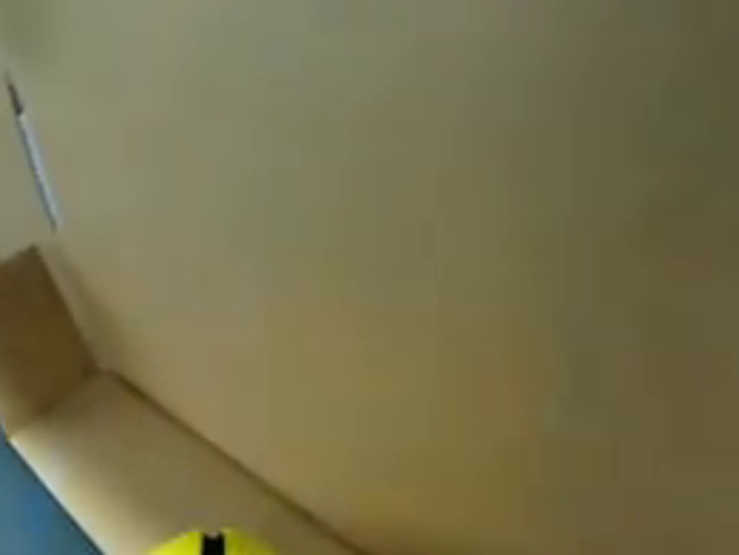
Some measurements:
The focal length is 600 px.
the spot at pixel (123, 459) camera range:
13 centimeters
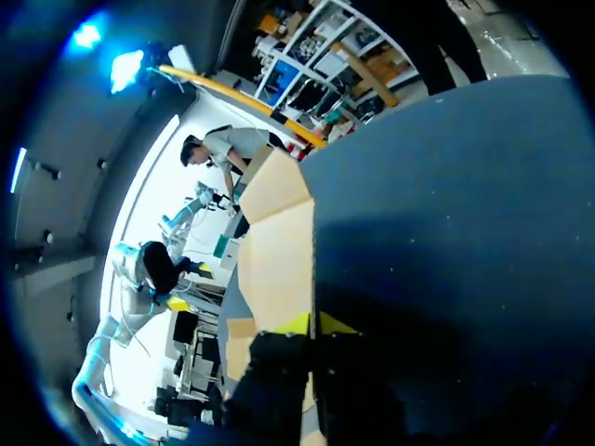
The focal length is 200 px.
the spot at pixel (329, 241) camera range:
28 centimeters
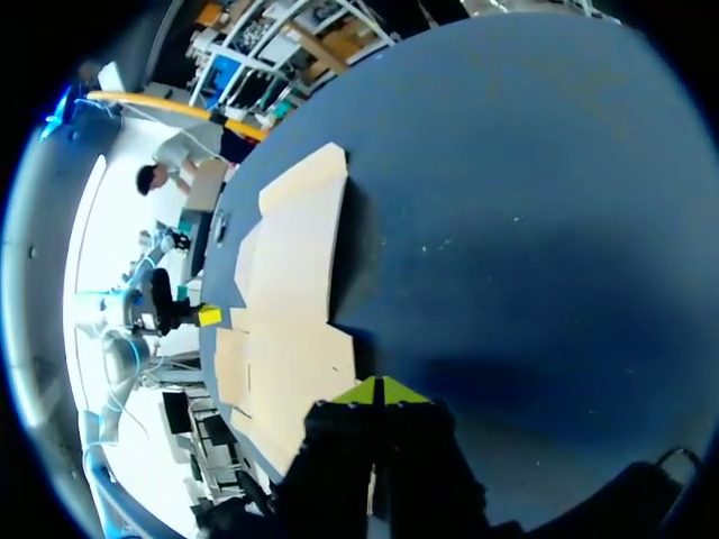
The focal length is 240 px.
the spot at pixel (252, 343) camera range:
30 centimeters
